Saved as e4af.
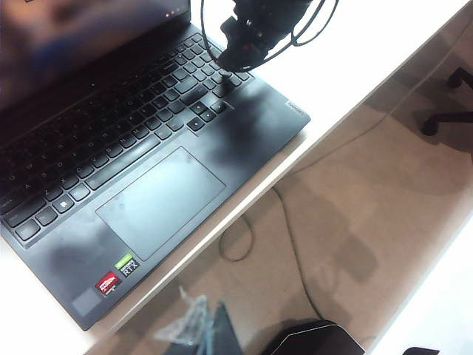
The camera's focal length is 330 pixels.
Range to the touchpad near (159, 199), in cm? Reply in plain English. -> The depth is 36.6 cm.
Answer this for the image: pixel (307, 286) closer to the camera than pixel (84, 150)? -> No.
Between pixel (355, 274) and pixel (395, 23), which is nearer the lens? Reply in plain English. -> Pixel (395, 23).
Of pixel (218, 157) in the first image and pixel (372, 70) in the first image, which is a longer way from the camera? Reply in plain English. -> Pixel (372, 70) in the first image is further.
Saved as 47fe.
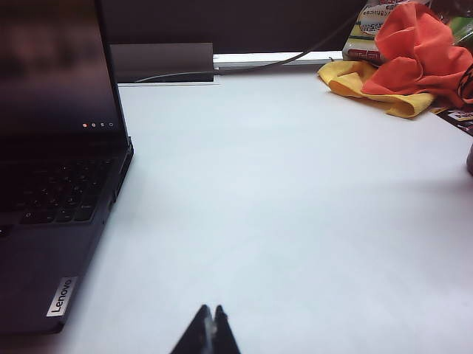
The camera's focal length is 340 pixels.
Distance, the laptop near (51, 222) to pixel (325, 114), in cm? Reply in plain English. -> Best guess: 40.0 cm.
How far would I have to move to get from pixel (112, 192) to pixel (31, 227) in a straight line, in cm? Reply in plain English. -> It comes to 7.4 cm.
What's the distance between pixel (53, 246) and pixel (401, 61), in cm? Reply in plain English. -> Somewhere around 54.4 cm.
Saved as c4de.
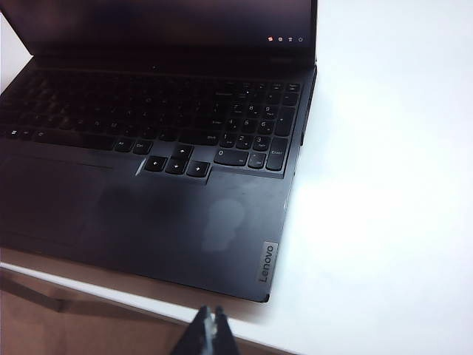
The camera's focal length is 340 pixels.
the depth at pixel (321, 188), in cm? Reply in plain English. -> The depth is 28.5 cm.
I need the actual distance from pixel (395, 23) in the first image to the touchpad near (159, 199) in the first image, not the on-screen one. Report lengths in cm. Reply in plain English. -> Straight line: 54.7 cm.
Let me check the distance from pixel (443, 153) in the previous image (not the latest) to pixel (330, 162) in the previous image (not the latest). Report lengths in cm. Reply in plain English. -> Best guess: 14.3 cm.
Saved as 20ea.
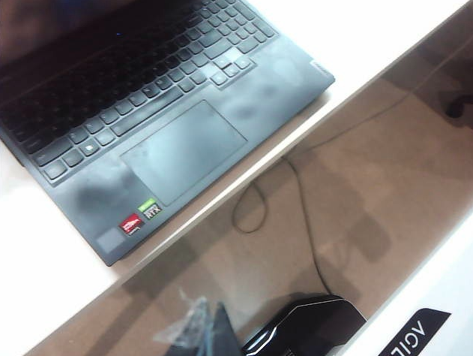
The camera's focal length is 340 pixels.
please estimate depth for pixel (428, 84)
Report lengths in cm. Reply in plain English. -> Approximately 155.9 cm.
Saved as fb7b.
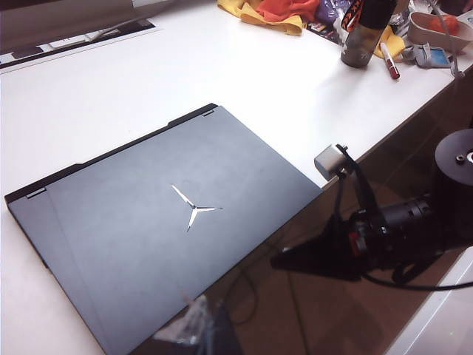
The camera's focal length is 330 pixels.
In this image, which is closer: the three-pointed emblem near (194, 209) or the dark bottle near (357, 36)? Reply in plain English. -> The three-pointed emblem sits closer.
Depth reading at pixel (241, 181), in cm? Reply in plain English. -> Around 51.3 cm.
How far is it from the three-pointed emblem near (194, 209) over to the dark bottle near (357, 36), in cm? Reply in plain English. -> The distance is about 58.1 cm.
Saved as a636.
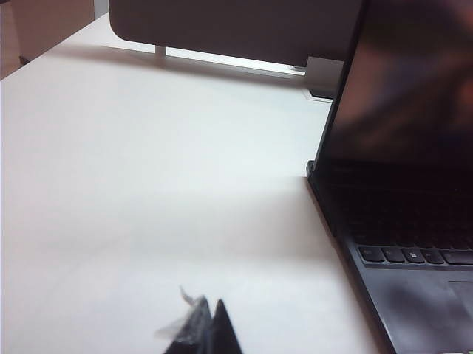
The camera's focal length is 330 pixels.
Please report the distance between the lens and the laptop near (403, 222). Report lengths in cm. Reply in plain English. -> Close to 33.6 cm.
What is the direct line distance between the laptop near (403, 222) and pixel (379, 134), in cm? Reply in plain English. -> It's about 10.0 cm.
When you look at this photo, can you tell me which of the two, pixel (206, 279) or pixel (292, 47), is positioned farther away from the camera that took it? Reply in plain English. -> The more distant is pixel (292, 47).
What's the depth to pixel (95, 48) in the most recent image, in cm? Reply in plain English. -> 71.1 cm or so.
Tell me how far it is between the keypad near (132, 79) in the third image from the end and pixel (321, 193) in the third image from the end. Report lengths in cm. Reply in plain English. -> About 96.5 cm apart.
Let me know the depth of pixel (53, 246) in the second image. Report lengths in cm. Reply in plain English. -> Approximately 26.9 cm.
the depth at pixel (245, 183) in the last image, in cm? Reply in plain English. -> Estimated at 38.5 cm.
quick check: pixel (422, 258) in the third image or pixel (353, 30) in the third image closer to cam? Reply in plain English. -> Pixel (422, 258) in the third image is closer.
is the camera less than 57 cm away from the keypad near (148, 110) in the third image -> Yes.
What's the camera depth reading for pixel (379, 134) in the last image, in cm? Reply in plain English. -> The depth is 37.2 cm.
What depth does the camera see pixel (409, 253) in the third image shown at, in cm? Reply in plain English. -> Roughly 24.4 cm.
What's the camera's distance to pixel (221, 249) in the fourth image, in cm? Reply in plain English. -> 111.6 cm, roughly.
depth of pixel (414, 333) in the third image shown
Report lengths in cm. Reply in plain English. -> Approximately 21.5 cm.
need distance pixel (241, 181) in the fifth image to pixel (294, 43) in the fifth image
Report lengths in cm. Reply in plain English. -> About 51.4 cm.
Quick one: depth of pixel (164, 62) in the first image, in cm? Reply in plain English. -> 46.0 cm or so.
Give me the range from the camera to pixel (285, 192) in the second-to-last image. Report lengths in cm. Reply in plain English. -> Its depth is about 51.3 cm.
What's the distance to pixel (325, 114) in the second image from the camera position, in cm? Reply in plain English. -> The depth is 52.5 cm.
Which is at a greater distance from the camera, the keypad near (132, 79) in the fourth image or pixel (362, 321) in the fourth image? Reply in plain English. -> Pixel (362, 321) in the fourth image sits farther back.
